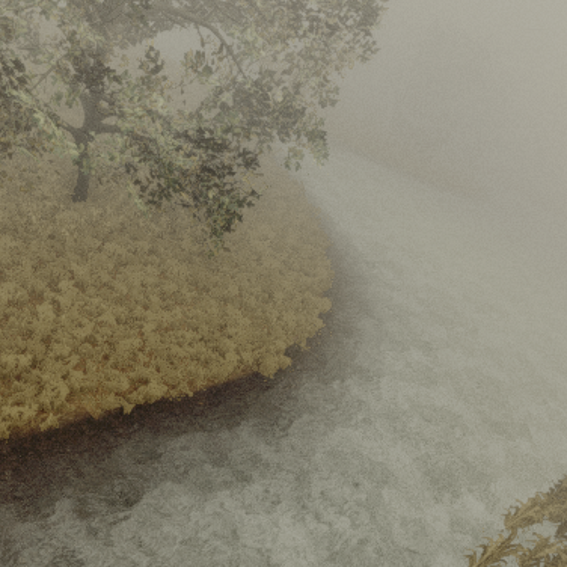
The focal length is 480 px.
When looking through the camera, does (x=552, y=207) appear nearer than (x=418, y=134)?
No

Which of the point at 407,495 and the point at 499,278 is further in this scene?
the point at 499,278

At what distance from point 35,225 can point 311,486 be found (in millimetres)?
11569

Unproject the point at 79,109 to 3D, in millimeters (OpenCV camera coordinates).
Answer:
(-10242, -8443, 25206)

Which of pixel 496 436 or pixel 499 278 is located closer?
pixel 496 436

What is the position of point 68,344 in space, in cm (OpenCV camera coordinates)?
(-537, 157, 1171)

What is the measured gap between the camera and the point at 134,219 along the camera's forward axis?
57.3 ft

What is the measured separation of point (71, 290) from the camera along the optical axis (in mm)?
13158

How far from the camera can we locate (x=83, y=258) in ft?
48.9

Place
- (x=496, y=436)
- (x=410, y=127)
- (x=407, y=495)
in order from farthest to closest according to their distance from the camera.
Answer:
(x=410, y=127) > (x=496, y=436) > (x=407, y=495)

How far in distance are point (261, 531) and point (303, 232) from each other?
16.6 metres

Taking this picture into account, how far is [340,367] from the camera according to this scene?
16.7 meters

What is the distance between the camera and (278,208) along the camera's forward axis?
2540 centimetres

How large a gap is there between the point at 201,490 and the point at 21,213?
1086 centimetres

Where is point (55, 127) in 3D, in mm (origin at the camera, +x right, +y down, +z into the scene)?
(-5020, -3316, 10977)

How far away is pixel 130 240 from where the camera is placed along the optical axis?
16.9 m

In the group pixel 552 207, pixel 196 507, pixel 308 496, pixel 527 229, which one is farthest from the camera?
pixel 552 207

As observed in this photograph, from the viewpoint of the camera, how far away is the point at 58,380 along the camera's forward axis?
10.6 m

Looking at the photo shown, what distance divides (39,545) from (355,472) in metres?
8.03
